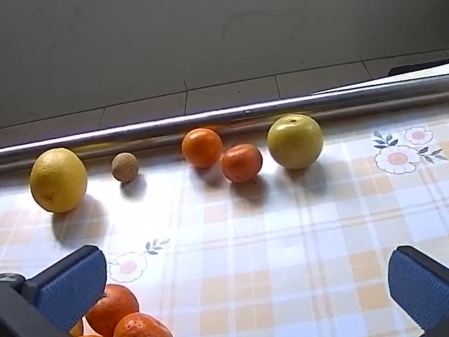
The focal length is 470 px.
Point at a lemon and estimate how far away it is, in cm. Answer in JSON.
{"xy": [59, 178], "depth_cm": 38.4}
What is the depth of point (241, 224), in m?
0.36
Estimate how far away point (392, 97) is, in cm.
44.1
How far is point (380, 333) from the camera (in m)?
0.26
